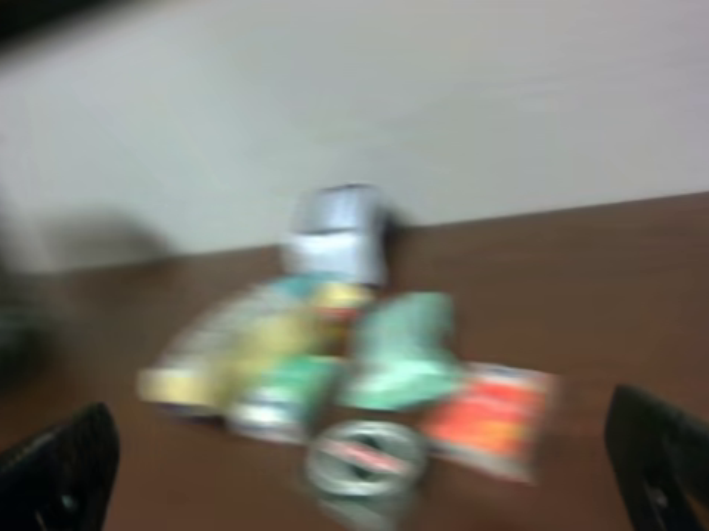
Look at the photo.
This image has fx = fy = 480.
Q1. Give me the difference in range between the spot at 257,273 and the spot at 396,105, the first being farther. A rough figure will do. Answer in a sentence.
A1. Along the optical axis, the spot at 257,273 lies beyond the spot at 396,105 by 9cm.

Q2. Would the spot at 418,372 be more than 44cm from the camera in this shot? (Y/N)
A2. N

Q3. Along the viewing direction, how far away is the spot at 263,453? A rough figure will do. Tell me briefly.
A3. The spot at 263,453 sits 36cm from the camera.

Q4. From the camera's viewpoint, is the spot at 76,59 closer in than the spot at 424,300? (Y/N)
A4. N

